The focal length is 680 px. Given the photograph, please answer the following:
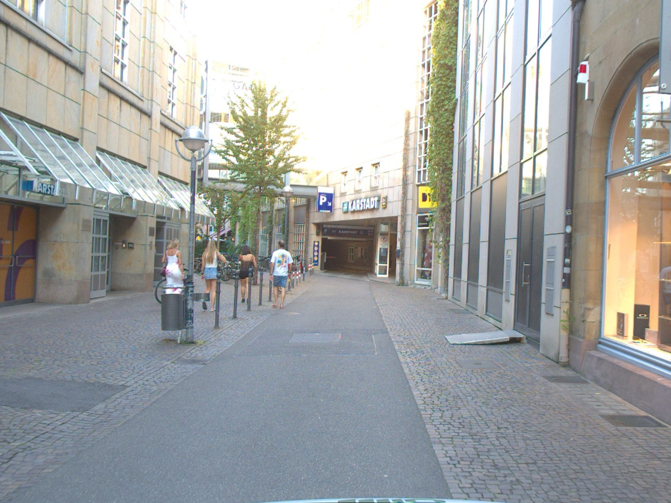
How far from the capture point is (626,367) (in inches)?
298

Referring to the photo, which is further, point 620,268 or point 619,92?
point 620,268

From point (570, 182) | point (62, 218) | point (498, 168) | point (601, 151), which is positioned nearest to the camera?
point (601, 151)

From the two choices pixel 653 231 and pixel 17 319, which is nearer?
pixel 653 231

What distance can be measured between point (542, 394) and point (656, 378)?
1.17 meters

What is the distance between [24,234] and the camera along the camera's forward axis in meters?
16.3

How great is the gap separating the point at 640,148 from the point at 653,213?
2.96ft

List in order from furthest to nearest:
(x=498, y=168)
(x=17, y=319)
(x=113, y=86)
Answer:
1. (x=113, y=86)
2. (x=498, y=168)
3. (x=17, y=319)

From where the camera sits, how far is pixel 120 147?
1945 centimetres

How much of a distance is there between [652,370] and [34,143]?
42.6ft

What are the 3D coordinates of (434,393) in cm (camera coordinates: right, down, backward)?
(108, 148, -737)

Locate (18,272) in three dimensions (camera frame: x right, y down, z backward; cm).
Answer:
(-735, 46, -1592)

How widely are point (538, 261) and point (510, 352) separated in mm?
1695

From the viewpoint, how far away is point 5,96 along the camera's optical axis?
1323cm

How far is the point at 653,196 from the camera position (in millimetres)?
9118

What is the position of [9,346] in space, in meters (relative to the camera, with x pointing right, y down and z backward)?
(-4.89, 1.35, -10.30)

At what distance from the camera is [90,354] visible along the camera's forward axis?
9.83 meters

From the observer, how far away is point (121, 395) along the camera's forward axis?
24.6ft

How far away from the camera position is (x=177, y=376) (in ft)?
28.6

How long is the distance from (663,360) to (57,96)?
44.7 ft

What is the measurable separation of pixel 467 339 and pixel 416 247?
805 inches

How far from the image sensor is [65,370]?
856 cm

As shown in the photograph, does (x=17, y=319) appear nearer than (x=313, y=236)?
Yes
